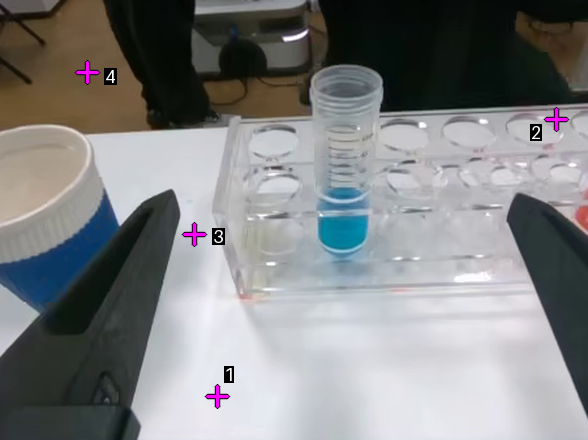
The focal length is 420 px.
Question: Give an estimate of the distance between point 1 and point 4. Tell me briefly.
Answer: approx 214.1 cm

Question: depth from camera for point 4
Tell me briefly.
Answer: Roughly 198.0 cm.

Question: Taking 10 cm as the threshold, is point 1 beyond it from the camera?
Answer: Yep.

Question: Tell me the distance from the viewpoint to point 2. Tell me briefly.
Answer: Around 23.5 cm.

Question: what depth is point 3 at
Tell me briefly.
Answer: It's about 28.5 cm away.

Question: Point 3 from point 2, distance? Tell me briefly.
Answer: I'd say 23.3 cm.

